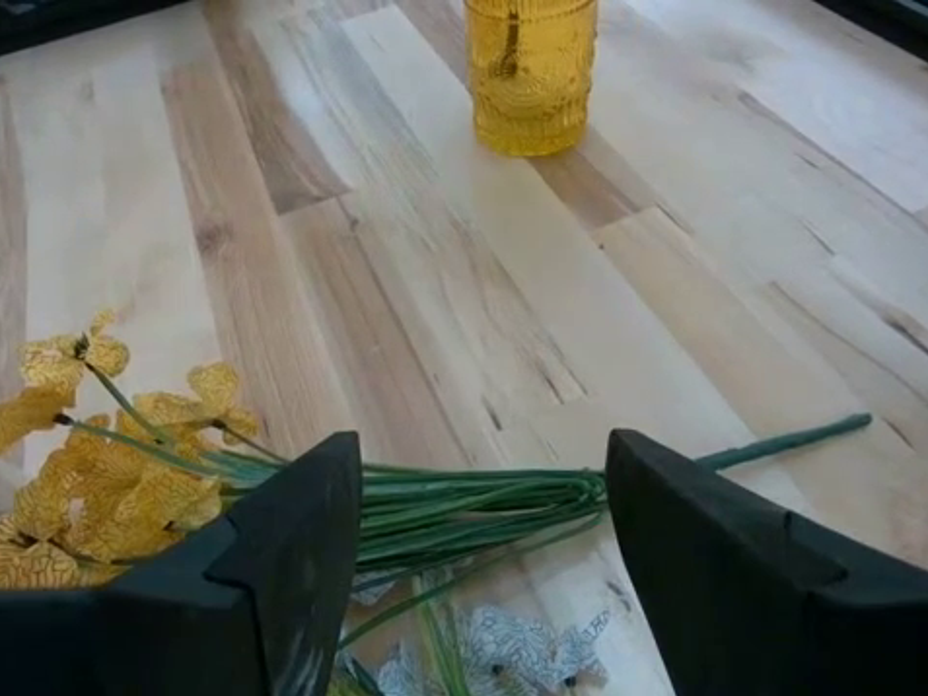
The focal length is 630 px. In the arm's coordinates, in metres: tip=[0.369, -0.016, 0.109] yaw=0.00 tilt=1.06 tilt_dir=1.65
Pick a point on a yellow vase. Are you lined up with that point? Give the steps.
Yellow vase: pixel (528, 35)
Going straight down, the gripper lands at: (504, 634)
Gap right in the image ≈ 0.033 m
Gap up in the image ≈ 0.243 m
Image right, in the arm's axes = (cos(yaw), sin(yaw)) = (cos(0.00), sin(0.00)) = (1.000, 0.000)
Image up, in the arm's axes = (-sin(yaw), cos(yaw)) = (0.000, 1.000)
Move = gap right · image right + gap up · image up = 0.033 · (1.000, 0.000) + 0.243 · (0.000, 1.000) = (0.033, 0.243) m
New position = tip + move = (0.369, -0.016) + (0.033, 0.243) = (0.402, 0.227) m
Length of the move = √(0.033² + 0.243²) = 0.245 m
Lined up (within 0.02 m)? 0.245 ≥ 0.02, so no
